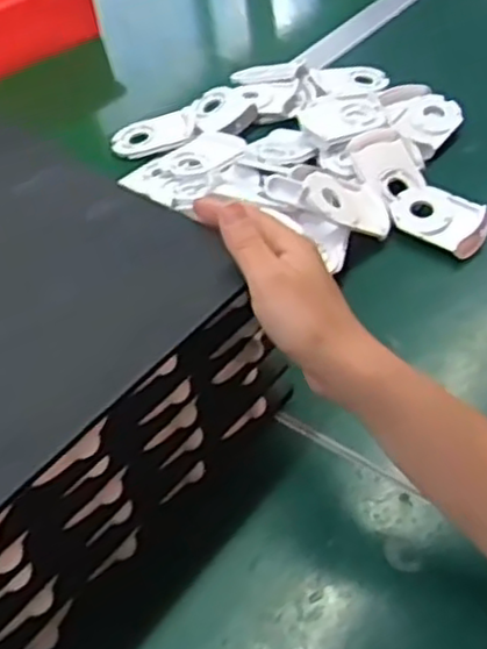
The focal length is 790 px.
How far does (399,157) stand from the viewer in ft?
2.351

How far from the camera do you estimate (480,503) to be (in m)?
0.403

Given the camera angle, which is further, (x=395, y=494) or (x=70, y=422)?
(x=395, y=494)

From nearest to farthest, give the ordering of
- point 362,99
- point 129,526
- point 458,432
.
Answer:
point 458,432
point 129,526
point 362,99

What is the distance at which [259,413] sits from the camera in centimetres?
55.7

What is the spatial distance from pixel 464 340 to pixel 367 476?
0.154 metres

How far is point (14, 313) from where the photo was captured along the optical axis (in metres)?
0.485

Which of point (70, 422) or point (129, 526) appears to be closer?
point (70, 422)

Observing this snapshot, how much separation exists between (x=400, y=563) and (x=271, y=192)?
1.061 feet

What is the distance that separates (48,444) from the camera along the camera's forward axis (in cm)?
41.4

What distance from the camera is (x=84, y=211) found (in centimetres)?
53.4

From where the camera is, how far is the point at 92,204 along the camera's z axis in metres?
0.538

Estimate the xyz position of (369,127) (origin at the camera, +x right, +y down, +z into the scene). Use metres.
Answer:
(0.119, -0.189, 0.731)

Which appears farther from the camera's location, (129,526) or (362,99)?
(362,99)

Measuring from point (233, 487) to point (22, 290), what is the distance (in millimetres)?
185

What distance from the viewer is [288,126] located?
76.8cm

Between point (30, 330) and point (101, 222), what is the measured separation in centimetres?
8.9

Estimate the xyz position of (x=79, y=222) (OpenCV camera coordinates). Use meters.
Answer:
(-0.104, -0.067, 0.527)

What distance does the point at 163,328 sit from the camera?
0.457m

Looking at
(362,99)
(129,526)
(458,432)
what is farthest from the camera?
(362,99)

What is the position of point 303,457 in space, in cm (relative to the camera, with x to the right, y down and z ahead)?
(4.3, 8.9, 54.9)

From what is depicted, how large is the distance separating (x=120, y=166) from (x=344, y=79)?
0.858 ft

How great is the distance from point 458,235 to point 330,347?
268 millimetres
